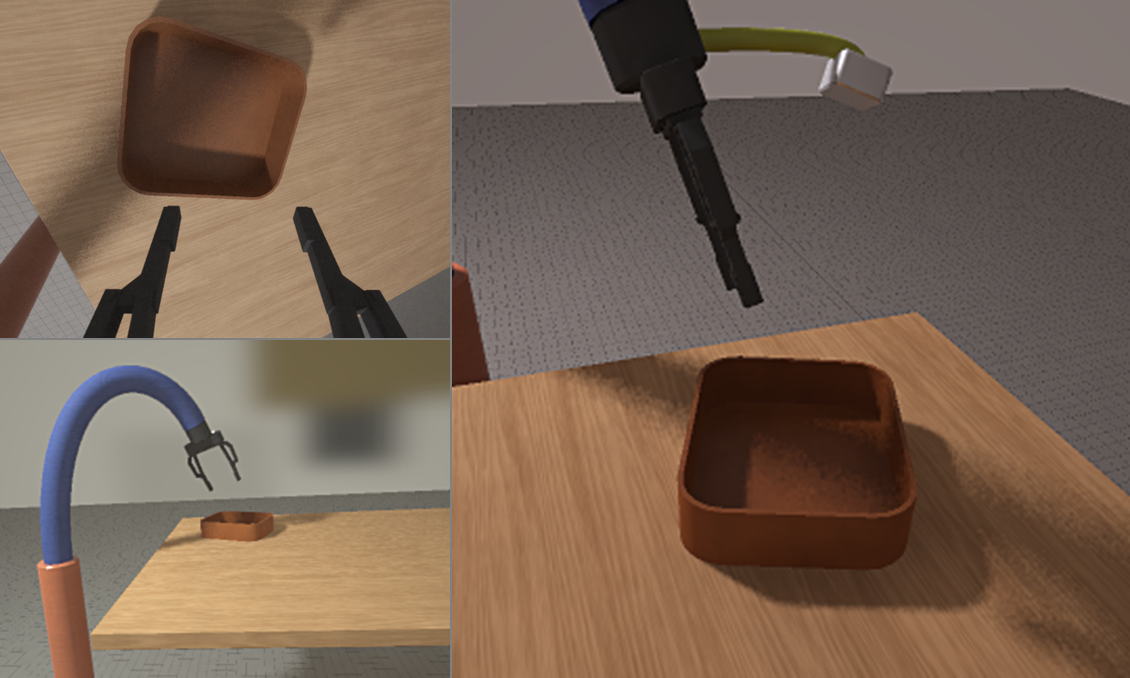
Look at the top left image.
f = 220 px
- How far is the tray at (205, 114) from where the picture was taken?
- Estimated at 26.1 cm.
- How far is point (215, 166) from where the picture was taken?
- Estimated at 28.8 cm.
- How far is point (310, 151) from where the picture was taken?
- Estimated at 33.6 cm.
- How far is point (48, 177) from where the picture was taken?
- Estimated at 23.2 cm.
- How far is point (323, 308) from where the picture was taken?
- Estimated at 49.8 cm.
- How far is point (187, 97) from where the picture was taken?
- Estimated at 24.8 cm.
